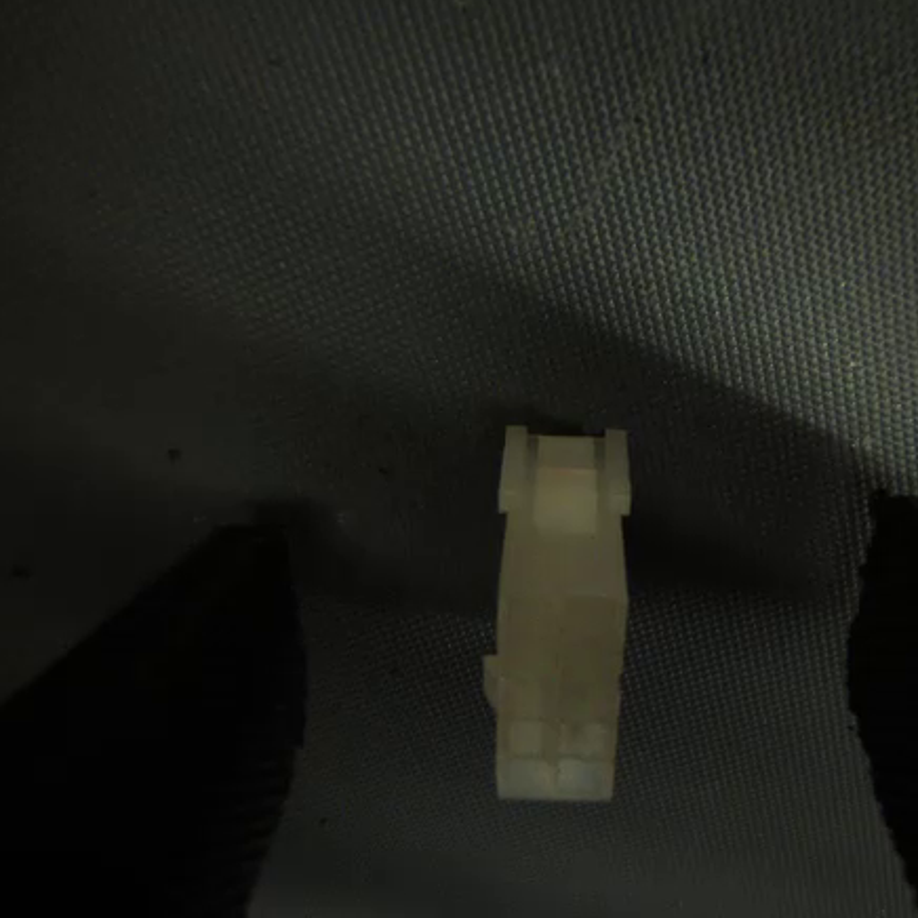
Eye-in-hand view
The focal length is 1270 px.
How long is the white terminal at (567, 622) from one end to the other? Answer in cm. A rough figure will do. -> I'd say 3 centimeters.
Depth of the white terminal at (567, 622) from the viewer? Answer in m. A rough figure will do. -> About 0.10 meters from the camera.
